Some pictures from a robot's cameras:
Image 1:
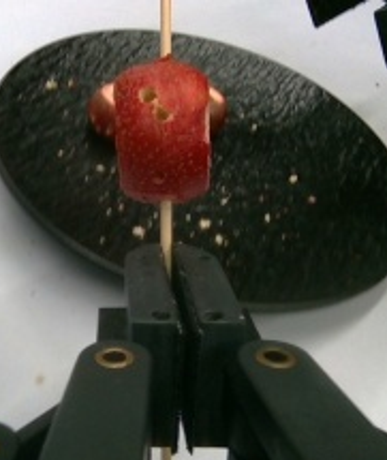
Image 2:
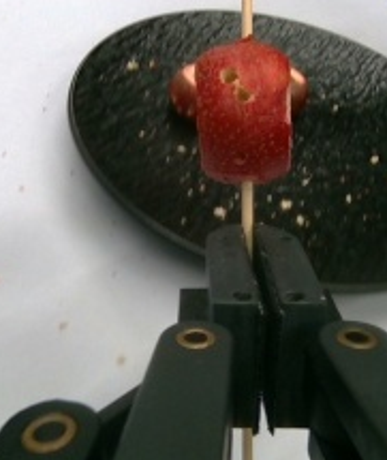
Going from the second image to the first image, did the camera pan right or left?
right

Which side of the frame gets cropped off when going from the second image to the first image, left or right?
left

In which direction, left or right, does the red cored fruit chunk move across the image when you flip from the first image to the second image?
right

